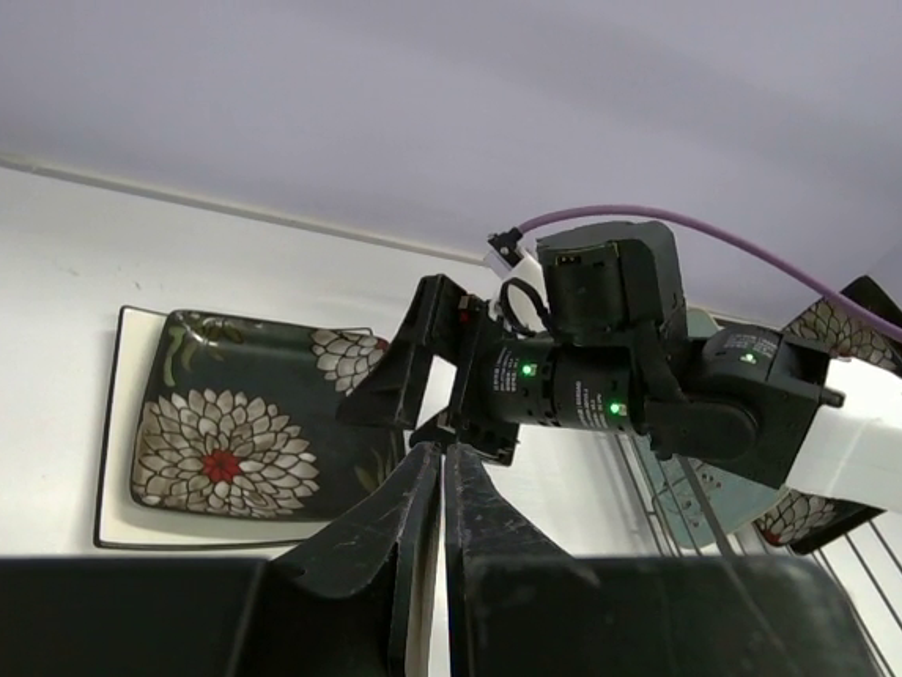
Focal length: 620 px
(1) can u tell if the white plate at pixel [107, 473] is left or right of gripper
Solution: left
(2) How far forward must the end effector still travel before its fingertips come level with the white plate at pixel [107, 473]? (in centimeters) Digits only.
Solution: 13.4
